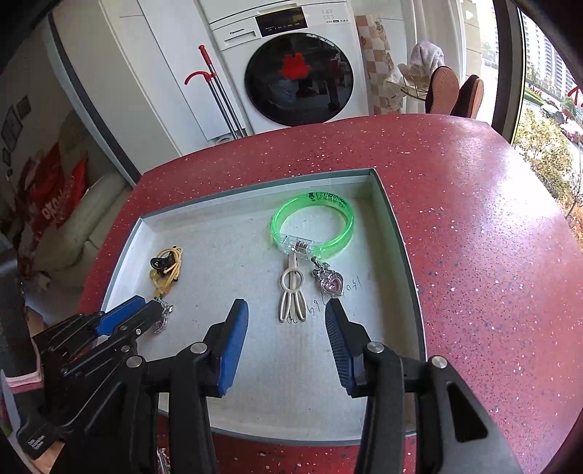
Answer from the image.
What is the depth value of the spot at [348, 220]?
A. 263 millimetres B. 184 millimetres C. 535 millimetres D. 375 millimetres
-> B
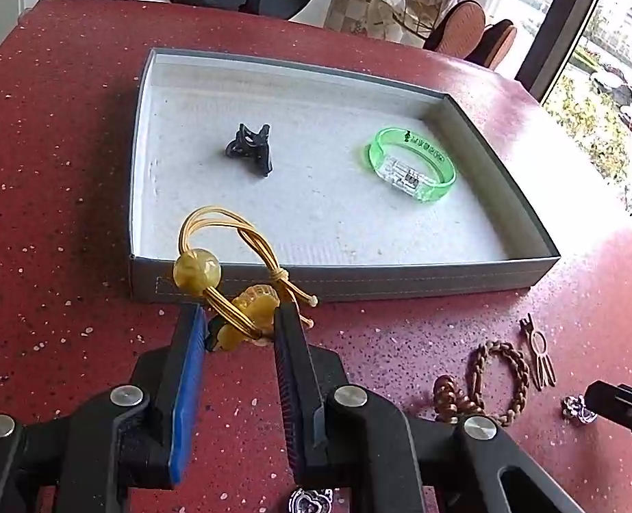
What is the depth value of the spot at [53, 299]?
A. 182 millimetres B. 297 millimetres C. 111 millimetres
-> A
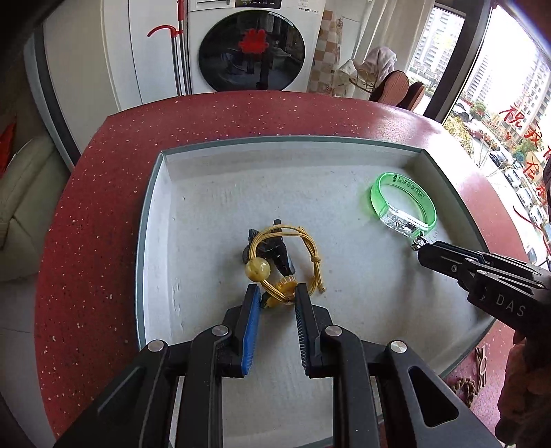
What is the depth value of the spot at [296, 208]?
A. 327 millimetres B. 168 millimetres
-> B
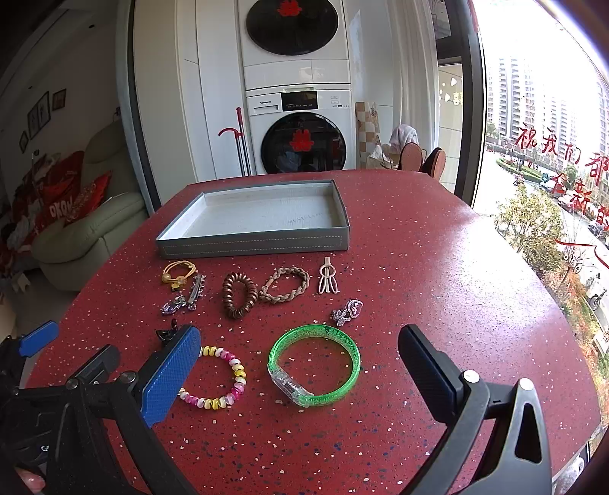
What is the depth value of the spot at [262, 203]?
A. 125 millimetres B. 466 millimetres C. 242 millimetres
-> B
